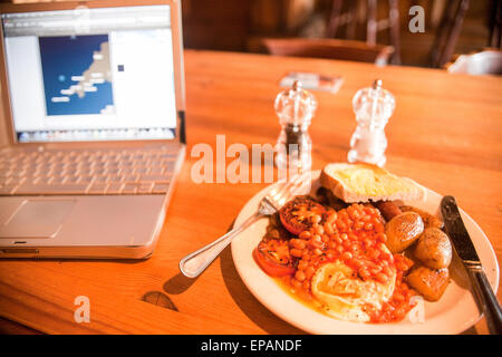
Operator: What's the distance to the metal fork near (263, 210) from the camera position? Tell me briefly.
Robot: Close to 66.9 cm.
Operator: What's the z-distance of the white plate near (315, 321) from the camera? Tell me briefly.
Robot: Roughly 53.4 cm from the viewpoint.
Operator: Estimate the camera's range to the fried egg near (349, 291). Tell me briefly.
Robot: About 55.9 cm.
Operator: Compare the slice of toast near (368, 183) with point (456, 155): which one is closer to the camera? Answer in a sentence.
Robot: The nearer one is the slice of toast near (368, 183).
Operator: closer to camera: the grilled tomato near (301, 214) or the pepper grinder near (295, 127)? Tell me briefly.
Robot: The grilled tomato, it seems.
